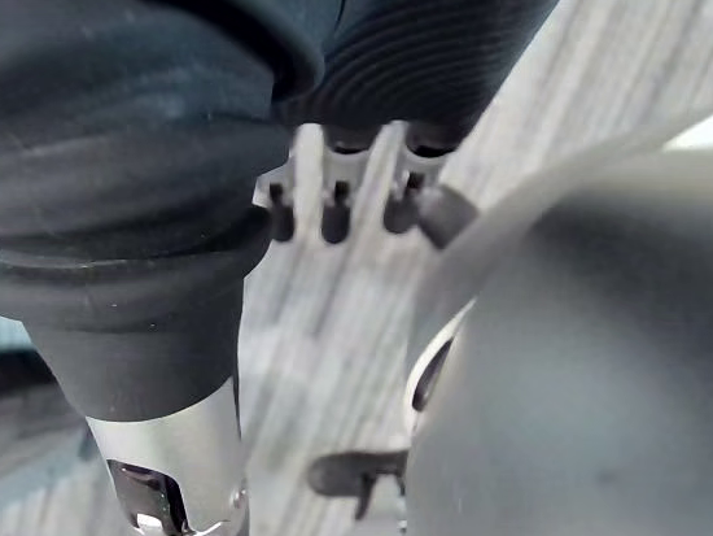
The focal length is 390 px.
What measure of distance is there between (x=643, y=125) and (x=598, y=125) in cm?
4.7

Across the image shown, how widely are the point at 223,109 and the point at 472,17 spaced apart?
0.169 feet

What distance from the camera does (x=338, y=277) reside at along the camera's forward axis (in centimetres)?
57.8

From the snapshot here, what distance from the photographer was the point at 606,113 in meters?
0.506

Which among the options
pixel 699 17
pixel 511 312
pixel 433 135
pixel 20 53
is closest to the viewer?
pixel 20 53

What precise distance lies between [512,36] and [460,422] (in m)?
0.080

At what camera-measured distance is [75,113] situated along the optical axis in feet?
0.141

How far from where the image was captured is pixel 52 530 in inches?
29.43

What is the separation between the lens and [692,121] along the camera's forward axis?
0.321ft

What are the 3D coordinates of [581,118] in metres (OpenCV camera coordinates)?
(0.273, -0.181, 0.512)

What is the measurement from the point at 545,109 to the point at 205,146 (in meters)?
0.565

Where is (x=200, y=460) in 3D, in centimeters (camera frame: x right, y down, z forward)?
(-2.9, 3.5, 6.9)

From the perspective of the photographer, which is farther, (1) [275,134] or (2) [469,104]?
(2) [469,104]

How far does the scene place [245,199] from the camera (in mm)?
60

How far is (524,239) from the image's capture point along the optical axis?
0.303 ft

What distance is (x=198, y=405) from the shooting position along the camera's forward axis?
6.7cm

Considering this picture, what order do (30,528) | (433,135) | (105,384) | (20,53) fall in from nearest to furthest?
1. (20,53)
2. (105,384)
3. (433,135)
4. (30,528)

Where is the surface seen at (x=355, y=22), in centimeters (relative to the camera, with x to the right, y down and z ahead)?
(0.0, -4.4, 7.3)

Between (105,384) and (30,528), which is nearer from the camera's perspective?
(105,384)

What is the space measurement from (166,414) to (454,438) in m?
0.058

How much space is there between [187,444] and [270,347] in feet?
1.839

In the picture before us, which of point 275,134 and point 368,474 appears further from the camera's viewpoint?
point 368,474

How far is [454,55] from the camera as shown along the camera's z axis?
0.085m
